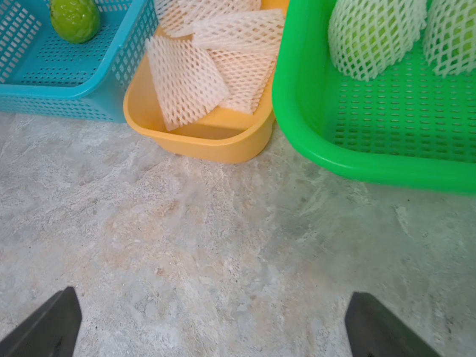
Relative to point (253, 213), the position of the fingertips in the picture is lower.
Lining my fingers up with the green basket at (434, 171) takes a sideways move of 12.5 cm right.
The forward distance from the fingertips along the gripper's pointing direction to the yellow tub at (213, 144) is 16.3 cm.
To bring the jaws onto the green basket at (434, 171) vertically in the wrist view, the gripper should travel 0.2 cm up.
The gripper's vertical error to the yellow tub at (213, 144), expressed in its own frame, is 2.8 cm down.
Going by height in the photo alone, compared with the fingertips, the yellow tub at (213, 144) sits higher.
